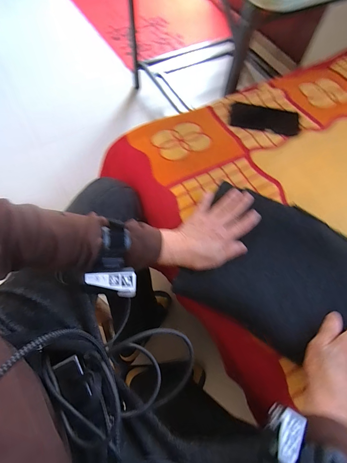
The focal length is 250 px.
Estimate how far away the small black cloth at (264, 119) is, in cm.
61.6
